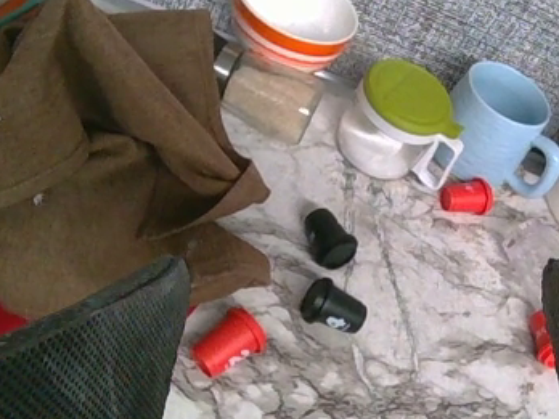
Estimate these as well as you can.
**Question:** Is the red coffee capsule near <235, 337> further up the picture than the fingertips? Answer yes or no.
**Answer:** no

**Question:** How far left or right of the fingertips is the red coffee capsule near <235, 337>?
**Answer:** 0.081 m to the left

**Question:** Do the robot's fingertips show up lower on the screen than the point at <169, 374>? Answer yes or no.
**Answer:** no

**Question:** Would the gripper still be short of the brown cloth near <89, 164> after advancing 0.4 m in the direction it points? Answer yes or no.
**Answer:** no

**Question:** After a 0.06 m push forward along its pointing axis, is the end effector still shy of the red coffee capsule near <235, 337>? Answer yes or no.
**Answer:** yes

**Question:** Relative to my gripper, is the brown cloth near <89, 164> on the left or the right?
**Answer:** left

